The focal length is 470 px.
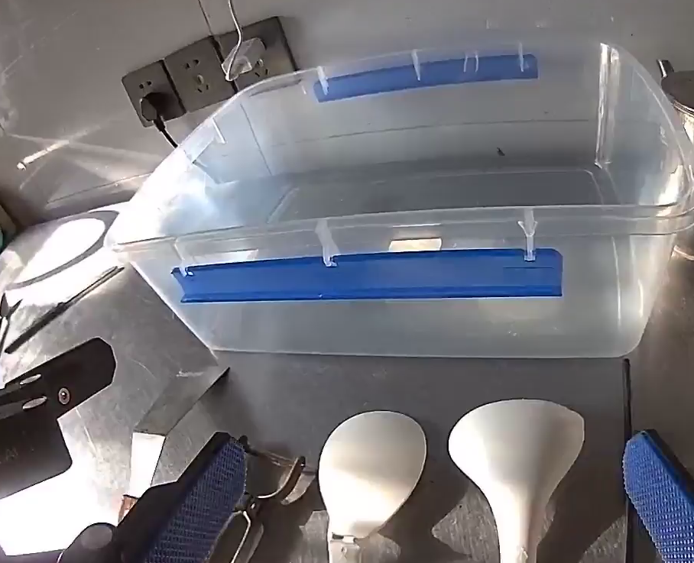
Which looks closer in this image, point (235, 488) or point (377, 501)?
point (235, 488)

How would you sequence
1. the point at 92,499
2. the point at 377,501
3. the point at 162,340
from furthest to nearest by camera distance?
the point at 162,340
the point at 92,499
the point at 377,501

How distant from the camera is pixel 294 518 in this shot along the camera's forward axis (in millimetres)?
271

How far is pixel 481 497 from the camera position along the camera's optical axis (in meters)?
0.23

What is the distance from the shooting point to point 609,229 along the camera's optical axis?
187 mm

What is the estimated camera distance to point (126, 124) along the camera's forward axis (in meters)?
0.66

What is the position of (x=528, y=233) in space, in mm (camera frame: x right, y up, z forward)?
(81, 22, 199)

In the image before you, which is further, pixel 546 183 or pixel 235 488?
pixel 546 183

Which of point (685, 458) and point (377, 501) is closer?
point (685, 458)

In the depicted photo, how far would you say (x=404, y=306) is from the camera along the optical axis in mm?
282

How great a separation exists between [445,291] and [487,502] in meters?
0.12

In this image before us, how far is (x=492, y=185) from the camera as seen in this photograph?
0.43 metres

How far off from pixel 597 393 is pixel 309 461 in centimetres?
19.0

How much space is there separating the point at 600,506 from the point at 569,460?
32 mm

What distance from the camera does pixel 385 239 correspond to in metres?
0.22

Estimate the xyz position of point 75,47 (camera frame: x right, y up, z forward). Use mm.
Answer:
(-429, 353, 566)

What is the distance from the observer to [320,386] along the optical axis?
337mm

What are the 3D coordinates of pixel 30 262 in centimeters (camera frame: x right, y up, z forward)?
(-69.3, 5.1, 85.1)

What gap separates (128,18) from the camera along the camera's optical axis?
515 mm

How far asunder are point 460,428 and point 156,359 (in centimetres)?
32.1

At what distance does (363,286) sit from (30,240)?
1.00 m

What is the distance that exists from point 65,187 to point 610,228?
95.6 centimetres

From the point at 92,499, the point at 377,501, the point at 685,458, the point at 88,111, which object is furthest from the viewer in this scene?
the point at 88,111
